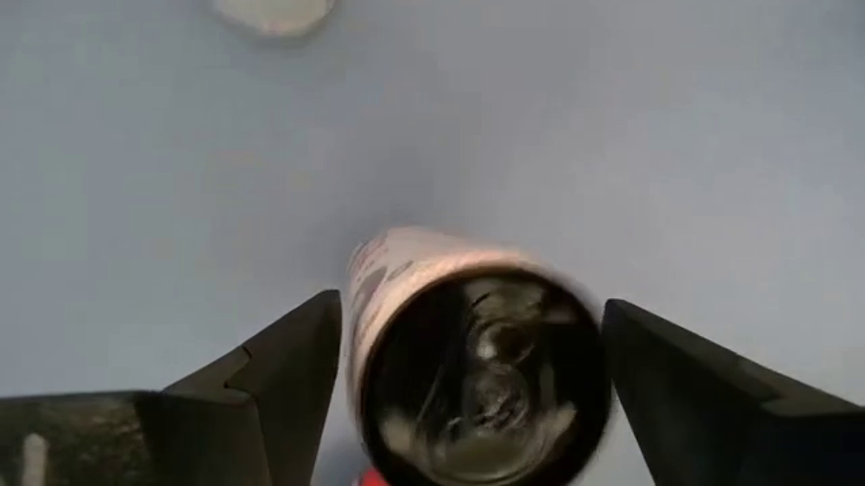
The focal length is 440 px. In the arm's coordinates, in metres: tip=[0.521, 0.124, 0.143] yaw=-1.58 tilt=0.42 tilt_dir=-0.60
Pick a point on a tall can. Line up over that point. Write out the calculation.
Tall can: at (479, 382)
Spot straight below the gripper: (478, 319)
Error right in the picture ≈ -0.003 m
Error up in the picture ≈ -0.012 m
Picture right, in the arm's axes = (cos(yaw), sin(yaw)) = (cos(-1.58), sin(-1.58)) = (-0.009, -1.000)
Picture up, in the arm's axes = (-sin(yaw), cos(yaw)) = (1.000, -0.009)
Move = error right × picture right + error up × picture up = -0.003 × (-0.009, -1.000) + (-0.012) × (1.000, -0.009) = (-0.012, 0.003) m
Goal = tip + move = (0.521, 0.124) + (-0.012, 0.003) = (0.509, 0.127) m
Length of the move = √((-0.012)² + 0.003²) = 0.012 m
Lined up before the move (within 0.02 m)? 0.012 < 0.02, so yes
